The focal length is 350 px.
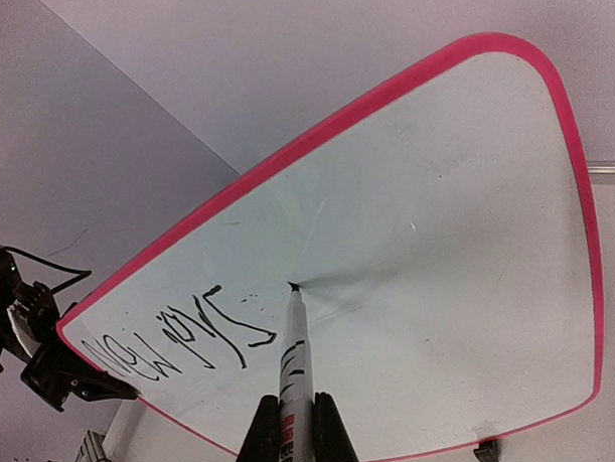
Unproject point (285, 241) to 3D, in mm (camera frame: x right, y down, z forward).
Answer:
(-9, 4, 138)

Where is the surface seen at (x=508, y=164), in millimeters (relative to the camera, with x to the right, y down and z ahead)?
(69, -23, 104)

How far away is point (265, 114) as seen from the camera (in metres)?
0.60

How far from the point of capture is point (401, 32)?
1.092 feet

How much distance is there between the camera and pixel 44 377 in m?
0.24

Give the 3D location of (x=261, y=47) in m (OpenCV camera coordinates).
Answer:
(-0.066, -0.266, 0.454)

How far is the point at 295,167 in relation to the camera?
11.8cm

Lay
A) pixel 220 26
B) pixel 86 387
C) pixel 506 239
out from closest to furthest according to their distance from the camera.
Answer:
pixel 506 239 < pixel 86 387 < pixel 220 26

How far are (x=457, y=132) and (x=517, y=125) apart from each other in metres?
0.02

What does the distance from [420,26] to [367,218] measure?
0.987 ft

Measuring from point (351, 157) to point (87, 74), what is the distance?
762 millimetres

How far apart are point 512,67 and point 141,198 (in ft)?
2.52

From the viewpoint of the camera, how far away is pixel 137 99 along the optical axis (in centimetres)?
68.8

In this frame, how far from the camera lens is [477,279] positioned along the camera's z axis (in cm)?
13.5

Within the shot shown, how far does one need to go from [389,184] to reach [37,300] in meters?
0.27

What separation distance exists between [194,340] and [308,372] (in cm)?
11.7

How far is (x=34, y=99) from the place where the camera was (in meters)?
0.53

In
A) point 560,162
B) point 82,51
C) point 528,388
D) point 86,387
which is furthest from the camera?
point 82,51

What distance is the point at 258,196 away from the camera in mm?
128

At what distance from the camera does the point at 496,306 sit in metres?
0.14

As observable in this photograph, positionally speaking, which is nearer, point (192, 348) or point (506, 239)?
point (506, 239)

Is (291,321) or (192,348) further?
(192,348)

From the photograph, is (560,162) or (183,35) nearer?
(560,162)
